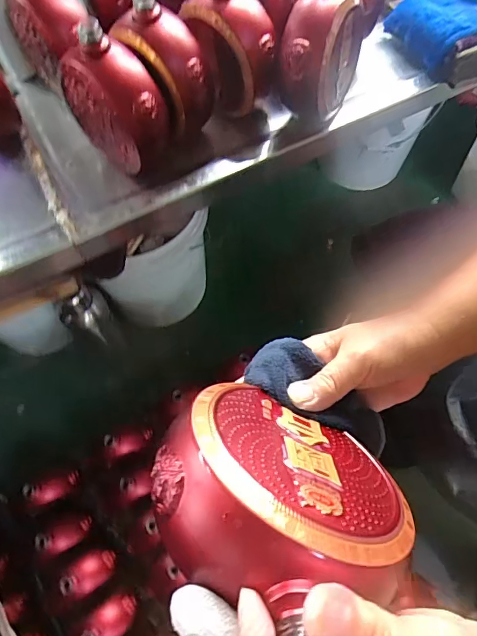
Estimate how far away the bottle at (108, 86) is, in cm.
47.4
